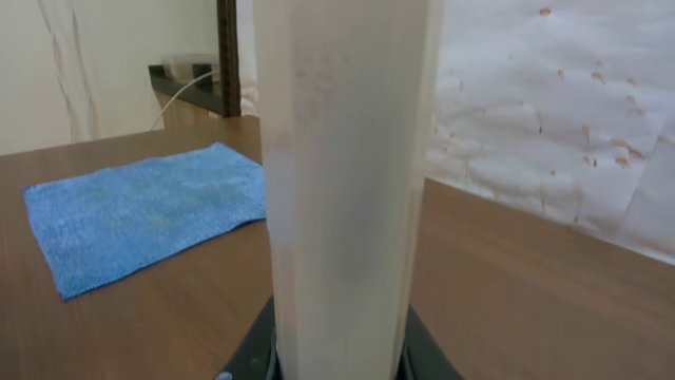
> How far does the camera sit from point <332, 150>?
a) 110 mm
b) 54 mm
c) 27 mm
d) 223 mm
b
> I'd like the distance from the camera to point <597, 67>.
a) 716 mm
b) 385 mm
b
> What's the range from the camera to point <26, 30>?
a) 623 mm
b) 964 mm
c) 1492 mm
b
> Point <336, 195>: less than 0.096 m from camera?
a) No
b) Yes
b
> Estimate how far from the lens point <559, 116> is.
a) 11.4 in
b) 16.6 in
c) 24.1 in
b
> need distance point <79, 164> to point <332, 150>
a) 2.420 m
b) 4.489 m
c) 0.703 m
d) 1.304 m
c
